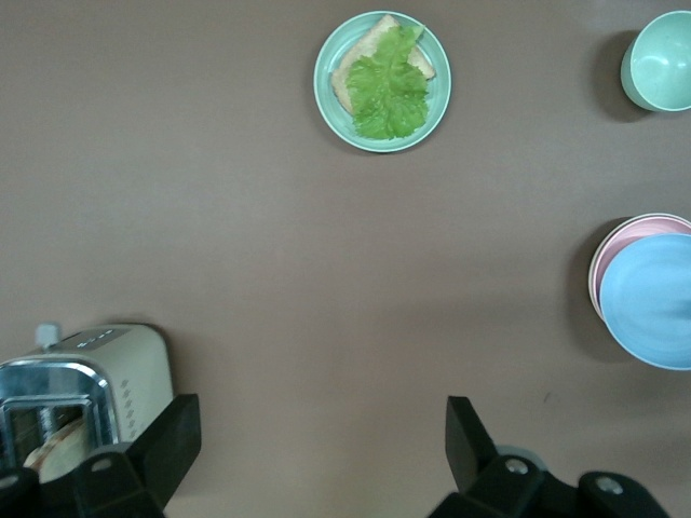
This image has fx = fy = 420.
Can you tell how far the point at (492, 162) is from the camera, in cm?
It's roughly 63.5 cm from the lens.

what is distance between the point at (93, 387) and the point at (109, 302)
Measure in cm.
It's about 20.0 cm.

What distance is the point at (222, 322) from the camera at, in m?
It's about 0.650 m away.

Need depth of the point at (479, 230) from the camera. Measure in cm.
I'd estimate 64.5 cm.

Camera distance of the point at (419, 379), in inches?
I'd estimate 26.3 in.

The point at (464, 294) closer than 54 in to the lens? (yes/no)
yes

